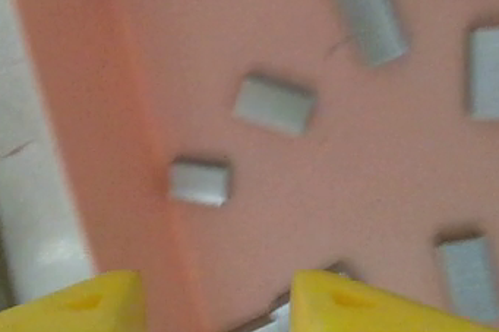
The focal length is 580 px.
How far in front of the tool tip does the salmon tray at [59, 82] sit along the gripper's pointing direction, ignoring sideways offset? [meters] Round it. 0.06 m
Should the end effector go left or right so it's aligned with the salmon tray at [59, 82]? Left
